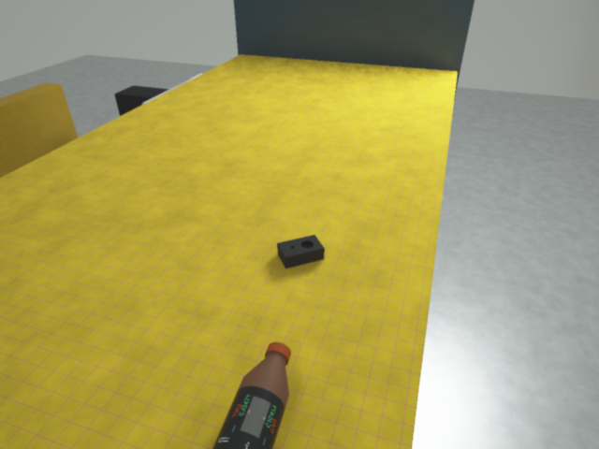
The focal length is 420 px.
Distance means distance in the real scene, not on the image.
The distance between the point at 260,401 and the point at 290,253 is 11.3 inches.
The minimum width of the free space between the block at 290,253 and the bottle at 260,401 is 7.3 inches.
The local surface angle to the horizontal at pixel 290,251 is 2°.
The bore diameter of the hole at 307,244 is 0.8 inches.
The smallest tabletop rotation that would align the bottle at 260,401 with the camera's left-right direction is 75°.
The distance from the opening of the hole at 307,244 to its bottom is 0.3 inches.
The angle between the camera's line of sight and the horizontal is 34°.
